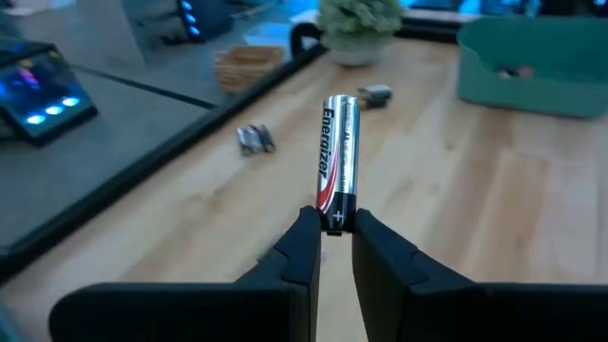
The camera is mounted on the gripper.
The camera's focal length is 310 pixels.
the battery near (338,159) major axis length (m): 0.049
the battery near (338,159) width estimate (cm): 1.3
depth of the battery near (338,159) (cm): 10.5
